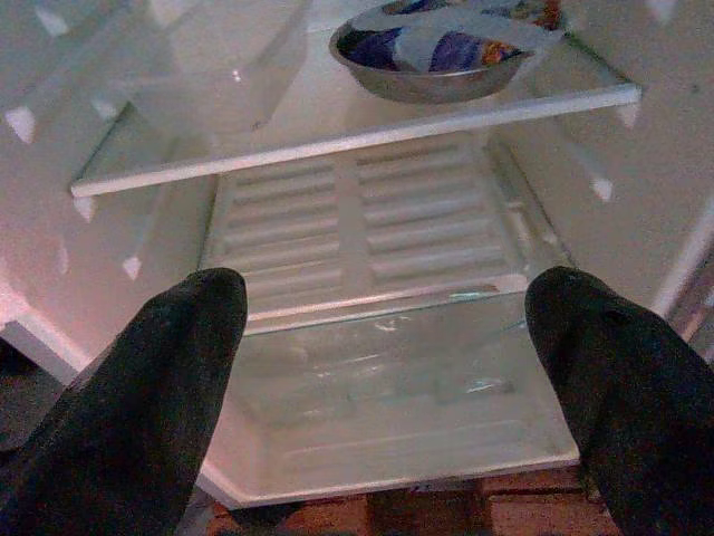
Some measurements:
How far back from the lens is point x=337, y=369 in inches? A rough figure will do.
22
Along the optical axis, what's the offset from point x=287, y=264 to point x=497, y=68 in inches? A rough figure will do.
-7
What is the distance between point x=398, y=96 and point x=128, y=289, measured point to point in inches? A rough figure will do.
10
